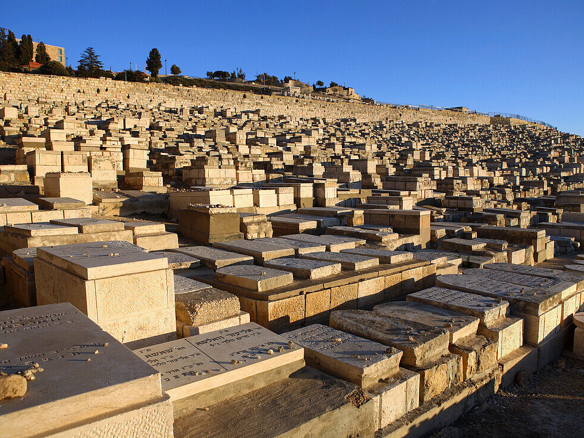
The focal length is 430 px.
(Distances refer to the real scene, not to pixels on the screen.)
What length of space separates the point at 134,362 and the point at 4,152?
47.5ft

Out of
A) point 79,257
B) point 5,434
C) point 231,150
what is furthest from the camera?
point 231,150

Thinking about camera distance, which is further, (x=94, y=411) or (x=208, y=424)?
(x=208, y=424)

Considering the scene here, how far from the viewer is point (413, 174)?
15.7 metres

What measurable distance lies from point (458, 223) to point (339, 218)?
8.95 feet

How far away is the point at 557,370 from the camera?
4.49 meters

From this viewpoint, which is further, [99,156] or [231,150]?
[231,150]

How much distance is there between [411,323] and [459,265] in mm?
3060

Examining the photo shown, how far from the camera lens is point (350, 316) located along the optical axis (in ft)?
12.9

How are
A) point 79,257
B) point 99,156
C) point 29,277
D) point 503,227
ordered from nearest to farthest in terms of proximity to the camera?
point 79,257, point 29,277, point 503,227, point 99,156

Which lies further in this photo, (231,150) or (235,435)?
(231,150)

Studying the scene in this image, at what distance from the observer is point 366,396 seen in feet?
9.23

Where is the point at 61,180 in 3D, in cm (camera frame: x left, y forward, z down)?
(434, 807, -73)

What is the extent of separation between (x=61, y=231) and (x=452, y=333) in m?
4.54

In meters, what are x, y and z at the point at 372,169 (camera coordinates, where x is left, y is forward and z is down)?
(-2.94, 15.42, -1.81)

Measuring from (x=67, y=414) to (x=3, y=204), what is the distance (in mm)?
5863

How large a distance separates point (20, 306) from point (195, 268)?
1.77 m

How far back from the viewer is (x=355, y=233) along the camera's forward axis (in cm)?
694

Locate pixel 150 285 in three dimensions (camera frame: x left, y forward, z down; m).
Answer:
(1.03, 3.14, 0.49)

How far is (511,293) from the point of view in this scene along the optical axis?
469 centimetres

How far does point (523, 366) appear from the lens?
4228 mm

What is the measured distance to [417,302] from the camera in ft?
14.7

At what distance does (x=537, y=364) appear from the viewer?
174 inches
